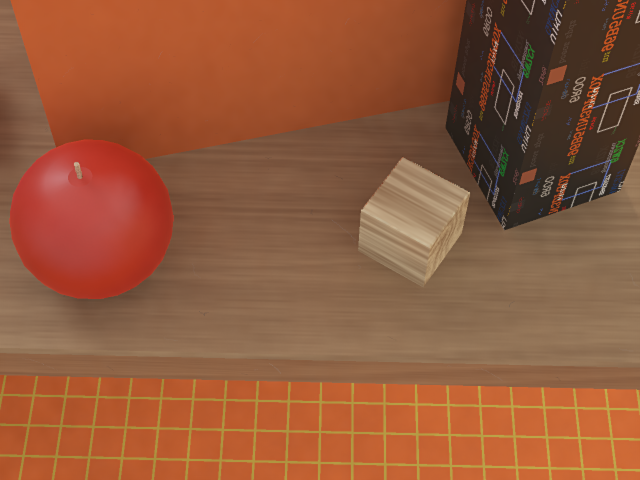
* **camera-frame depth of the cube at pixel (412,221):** 570 mm
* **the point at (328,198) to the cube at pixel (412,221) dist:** 71 mm
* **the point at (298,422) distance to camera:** 1398 mm
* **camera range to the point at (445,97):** 659 mm
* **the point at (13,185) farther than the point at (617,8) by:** 143 mm
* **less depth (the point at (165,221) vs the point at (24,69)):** The point at (165,221)
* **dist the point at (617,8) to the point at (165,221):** 234 mm
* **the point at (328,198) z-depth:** 625 mm
